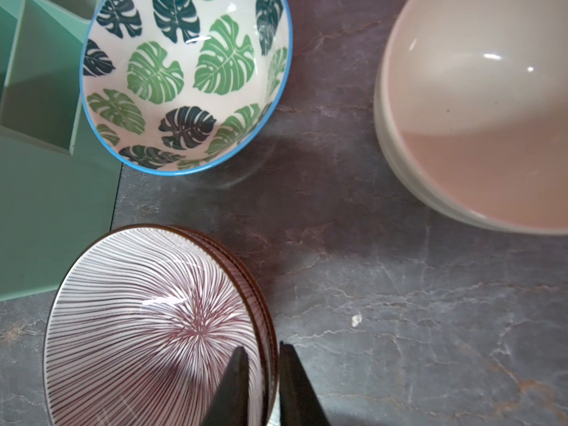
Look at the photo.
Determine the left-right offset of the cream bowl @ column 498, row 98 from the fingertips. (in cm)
Right: 13.7 cm.

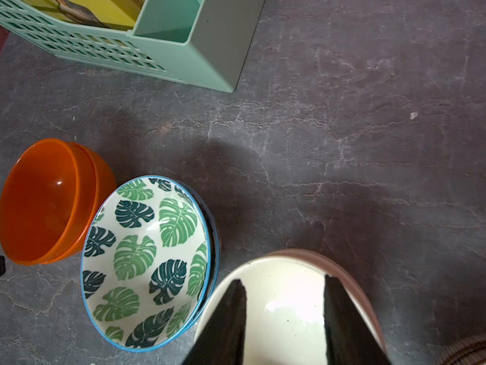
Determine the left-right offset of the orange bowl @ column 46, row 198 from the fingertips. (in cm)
Left: 25.8 cm.

